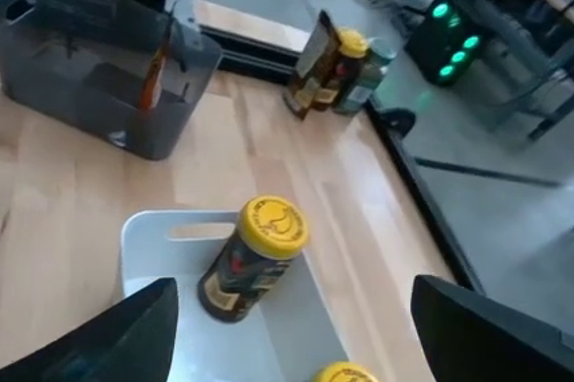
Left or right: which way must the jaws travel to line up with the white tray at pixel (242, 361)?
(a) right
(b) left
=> b
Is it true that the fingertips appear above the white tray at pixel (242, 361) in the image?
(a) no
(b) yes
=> b
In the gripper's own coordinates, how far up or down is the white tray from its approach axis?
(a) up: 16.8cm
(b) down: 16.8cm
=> b
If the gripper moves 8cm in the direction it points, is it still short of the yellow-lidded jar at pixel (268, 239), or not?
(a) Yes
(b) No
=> a
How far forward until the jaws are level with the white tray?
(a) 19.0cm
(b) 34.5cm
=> a
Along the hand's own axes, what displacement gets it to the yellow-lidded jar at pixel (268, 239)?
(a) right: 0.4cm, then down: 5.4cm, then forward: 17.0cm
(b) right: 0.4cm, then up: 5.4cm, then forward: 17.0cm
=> a
